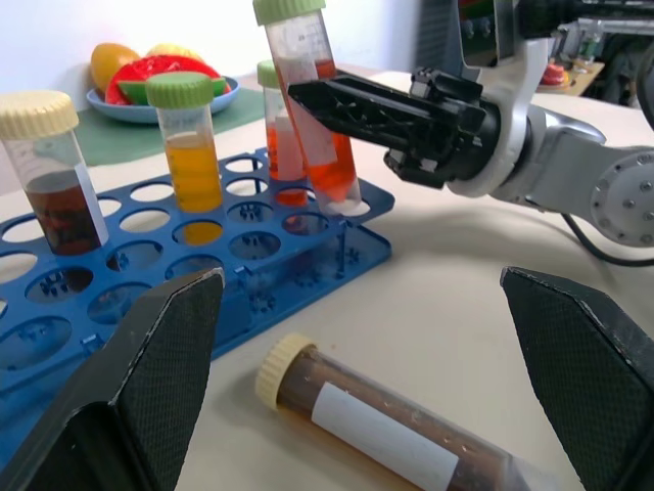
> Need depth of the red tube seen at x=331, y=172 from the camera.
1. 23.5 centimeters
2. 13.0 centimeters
1.
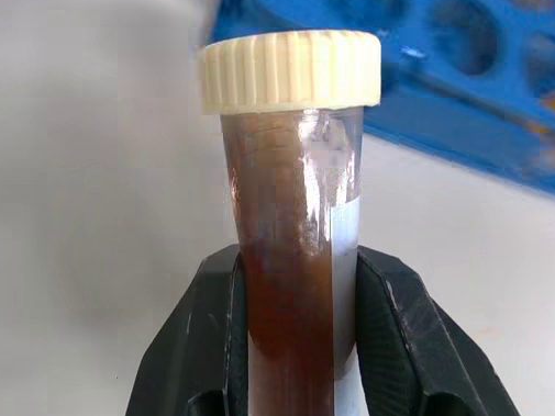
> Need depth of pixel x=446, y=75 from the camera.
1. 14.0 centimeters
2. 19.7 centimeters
1.
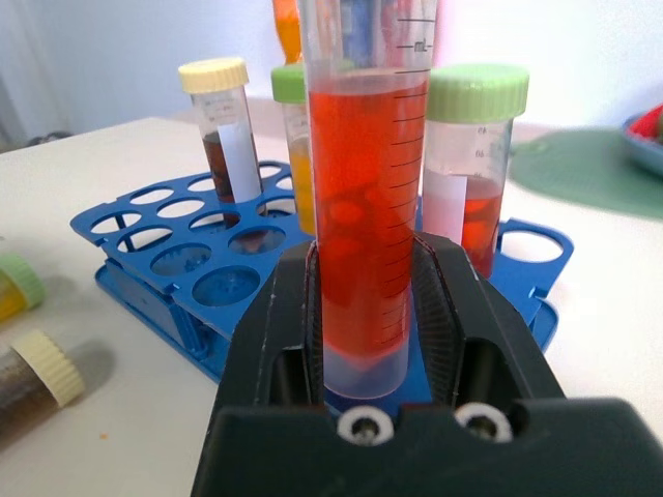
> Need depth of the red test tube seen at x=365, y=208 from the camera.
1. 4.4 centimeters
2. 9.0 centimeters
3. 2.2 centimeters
2.
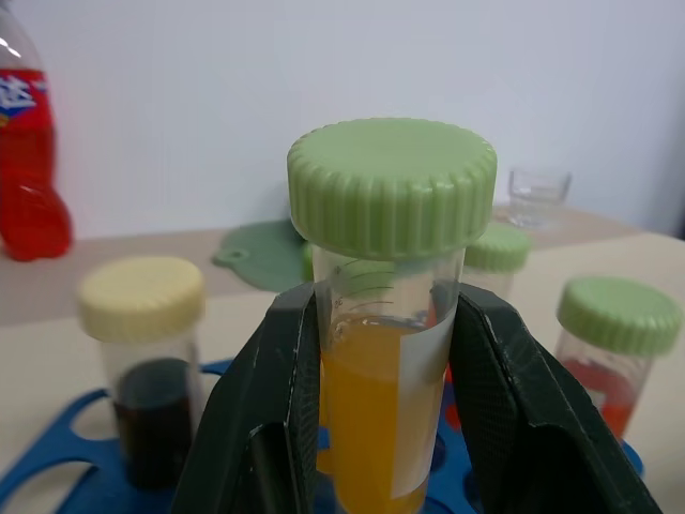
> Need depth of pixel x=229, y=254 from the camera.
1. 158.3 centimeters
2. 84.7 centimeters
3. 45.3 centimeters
3.
